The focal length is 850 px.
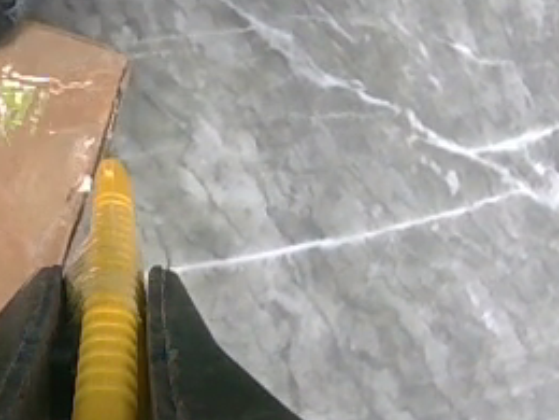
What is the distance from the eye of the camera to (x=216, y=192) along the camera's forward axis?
29.7cm

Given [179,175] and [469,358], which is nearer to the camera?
[179,175]

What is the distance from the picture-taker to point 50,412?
0.108 meters

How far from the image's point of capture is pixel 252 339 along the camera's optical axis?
31.1 cm

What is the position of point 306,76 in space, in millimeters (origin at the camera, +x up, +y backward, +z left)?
(48, -306, -9)

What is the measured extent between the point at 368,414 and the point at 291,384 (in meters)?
0.036

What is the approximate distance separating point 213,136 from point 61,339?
0.182m

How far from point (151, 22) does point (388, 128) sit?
98 mm

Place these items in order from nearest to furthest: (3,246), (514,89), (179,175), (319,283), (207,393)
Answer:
(207,393) → (3,246) → (179,175) → (319,283) → (514,89)

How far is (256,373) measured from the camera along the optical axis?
31.4 cm

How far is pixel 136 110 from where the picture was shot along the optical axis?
0.281m

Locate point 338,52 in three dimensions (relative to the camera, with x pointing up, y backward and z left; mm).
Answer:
(57, -311, -20)

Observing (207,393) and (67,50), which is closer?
(207,393)

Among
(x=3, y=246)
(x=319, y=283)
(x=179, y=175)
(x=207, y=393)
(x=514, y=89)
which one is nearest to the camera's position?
(x=207, y=393)

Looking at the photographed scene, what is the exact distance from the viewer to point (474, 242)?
0.347 meters

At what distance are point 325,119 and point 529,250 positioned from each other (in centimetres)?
10.6

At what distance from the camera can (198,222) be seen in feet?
0.972

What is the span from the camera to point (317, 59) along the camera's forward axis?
307 mm

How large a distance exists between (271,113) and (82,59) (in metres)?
0.103

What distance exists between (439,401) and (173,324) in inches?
10.05

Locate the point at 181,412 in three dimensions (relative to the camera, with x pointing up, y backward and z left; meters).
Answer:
(-0.020, -0.085, 0.010)

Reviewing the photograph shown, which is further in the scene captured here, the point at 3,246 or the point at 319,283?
the point at 319,283

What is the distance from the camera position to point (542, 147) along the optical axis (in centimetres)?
35.5
